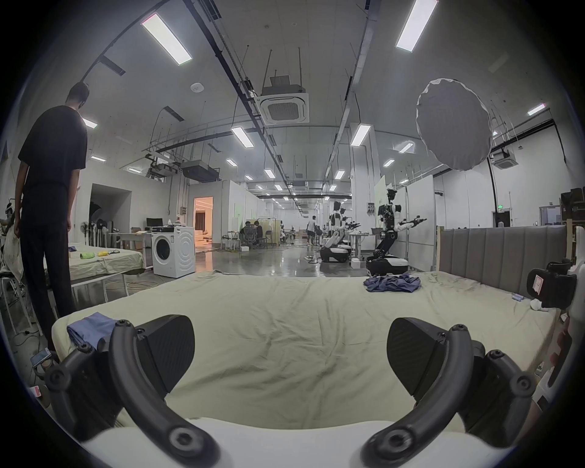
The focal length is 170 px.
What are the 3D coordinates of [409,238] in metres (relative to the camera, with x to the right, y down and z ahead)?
(2.544, 0.071, 3.212)

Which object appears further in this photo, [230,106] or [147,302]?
[230,106]

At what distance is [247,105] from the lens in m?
3.154

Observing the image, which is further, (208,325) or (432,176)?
(432,176)

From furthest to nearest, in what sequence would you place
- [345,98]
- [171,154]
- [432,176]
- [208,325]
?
[171,154] > [345,98] > [432,176] > [208,325]

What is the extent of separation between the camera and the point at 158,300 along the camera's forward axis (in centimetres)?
59.2

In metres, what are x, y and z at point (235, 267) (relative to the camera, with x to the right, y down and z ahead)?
(-1.290, 0.735, 3.733)

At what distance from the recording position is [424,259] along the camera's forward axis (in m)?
2.616

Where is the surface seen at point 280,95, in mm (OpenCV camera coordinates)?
(-233, -2634, 2568)

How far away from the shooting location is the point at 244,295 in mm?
801

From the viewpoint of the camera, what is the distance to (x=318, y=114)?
5561 mm

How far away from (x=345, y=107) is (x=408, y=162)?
20.884ft

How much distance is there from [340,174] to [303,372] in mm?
8265

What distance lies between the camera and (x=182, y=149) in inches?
256.60

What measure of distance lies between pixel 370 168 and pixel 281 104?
4.664m

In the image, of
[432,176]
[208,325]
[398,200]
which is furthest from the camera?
[398,200]

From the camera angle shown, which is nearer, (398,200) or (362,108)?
(398,200)

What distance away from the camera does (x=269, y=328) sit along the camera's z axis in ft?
1.639

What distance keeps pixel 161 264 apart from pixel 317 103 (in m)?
6.502

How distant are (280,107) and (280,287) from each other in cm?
350.0

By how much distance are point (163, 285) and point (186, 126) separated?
781.1 centimetres

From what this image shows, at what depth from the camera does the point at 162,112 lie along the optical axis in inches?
167.54

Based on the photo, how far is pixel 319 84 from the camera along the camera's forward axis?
3965mm
